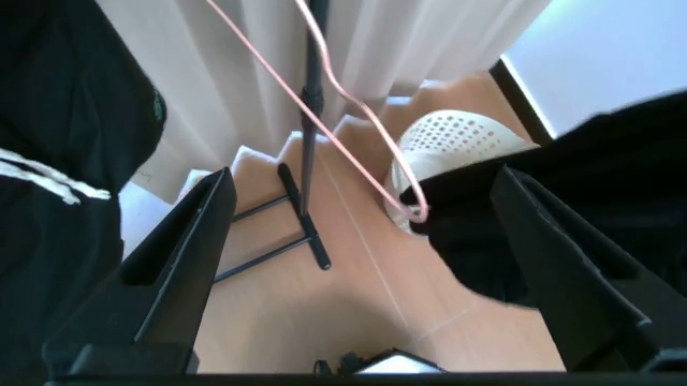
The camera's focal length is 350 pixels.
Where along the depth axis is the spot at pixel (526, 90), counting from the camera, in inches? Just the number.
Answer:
54.3
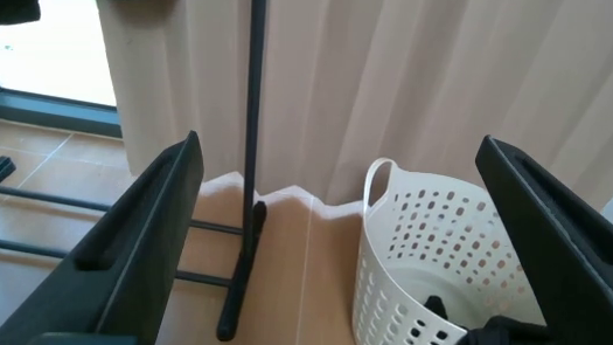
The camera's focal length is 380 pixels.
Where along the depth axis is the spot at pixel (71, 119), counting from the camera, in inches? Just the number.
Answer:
50.4
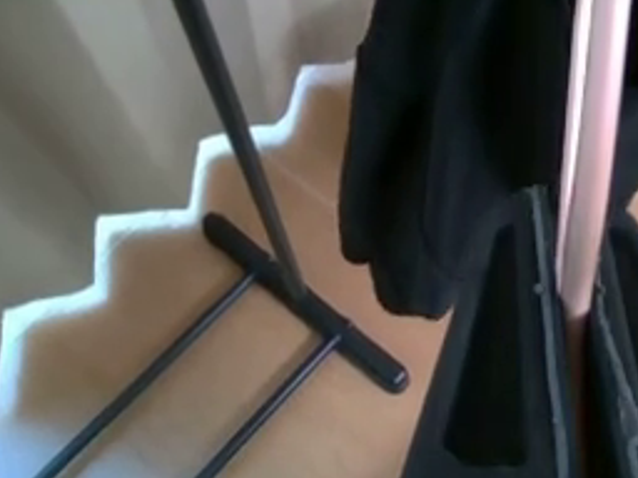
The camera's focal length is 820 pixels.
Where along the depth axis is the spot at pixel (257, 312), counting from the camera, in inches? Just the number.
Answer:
51.4
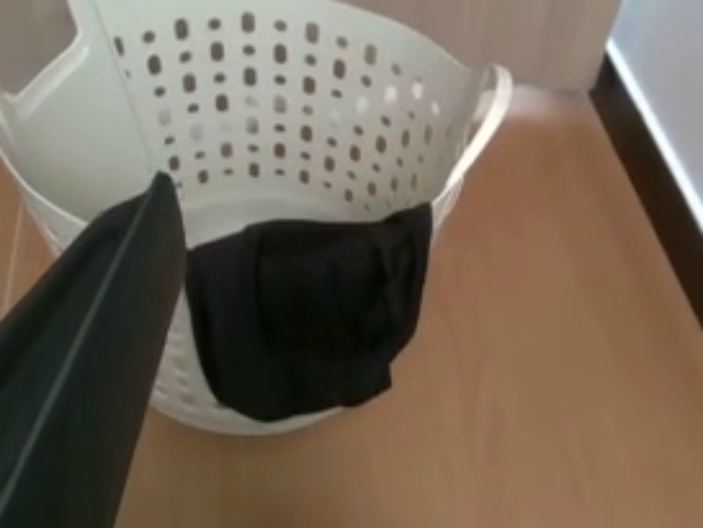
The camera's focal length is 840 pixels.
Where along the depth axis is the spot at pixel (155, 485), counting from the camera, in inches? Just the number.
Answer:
34.0
